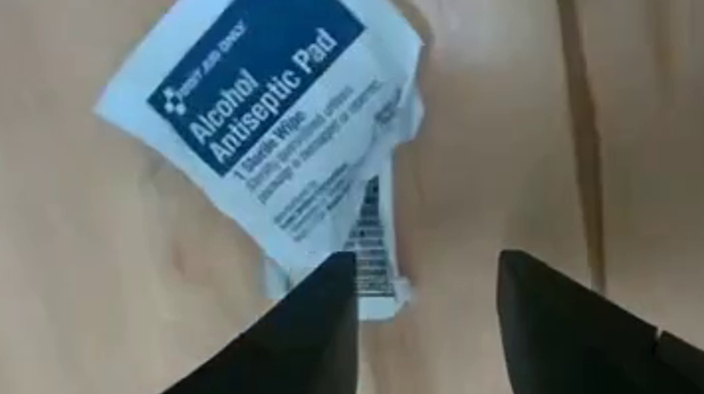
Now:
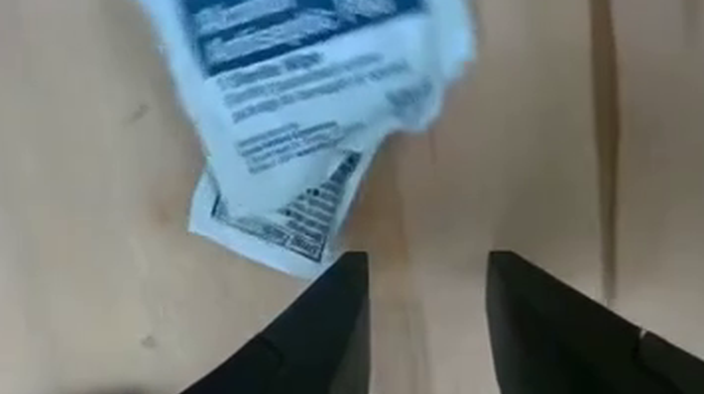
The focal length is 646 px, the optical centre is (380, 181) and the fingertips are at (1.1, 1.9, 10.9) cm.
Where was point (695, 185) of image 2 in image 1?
[680, 209]
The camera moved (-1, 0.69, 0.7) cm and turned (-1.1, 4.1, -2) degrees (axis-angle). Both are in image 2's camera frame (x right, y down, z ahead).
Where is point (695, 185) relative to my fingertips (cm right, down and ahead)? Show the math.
In image 1: (680, 209)
Lens distortion: small
With the camera's turn undone = (680, 209) rotated by (1.1, -4.1, 2) degrees = (624, 205)
Disparity in x = 624 − 695 = -71 px
Pixels from centre = 624 − 380 = 244 px
Depth = (focal length × move right − pixels from centre × move ahead) ÷ disparity = (646 × (-1) − 244 × 0.7) ÷ (-71) = (-646 − 170.8) ÷ (-71) = -816.8 ÷ (-71) = 11.5 cm
Right of the camera = (x − centre x) × depth ÷ focal length = (695 − 380) × 11.5 ÷ 646 = 5.6 cm
Down from the camera = (y − centre y) × depth ÷ focal length = (185 − 181) × 11.5 ÷ 646 = 0.1 cm
From the fingertips = (right, down, depth) − fingertips = (5.6, 0.1, 11.5) − (1.1, 1.9, 10.9) = (4.5, -1.8, 0.6) cm
If I closed now, would that point be between the fingertips? maybe
